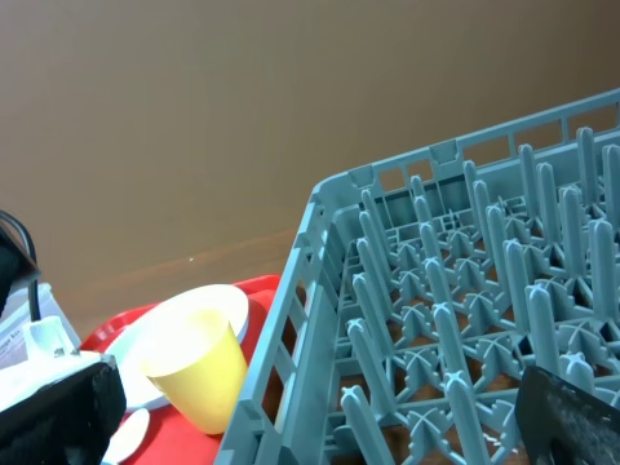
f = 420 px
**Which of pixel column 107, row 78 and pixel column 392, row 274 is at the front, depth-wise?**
pixel column 392, row 274

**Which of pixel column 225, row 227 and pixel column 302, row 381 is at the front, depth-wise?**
pixel column 302, row 381

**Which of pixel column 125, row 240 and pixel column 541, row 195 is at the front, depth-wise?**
pixel column 541, row 195

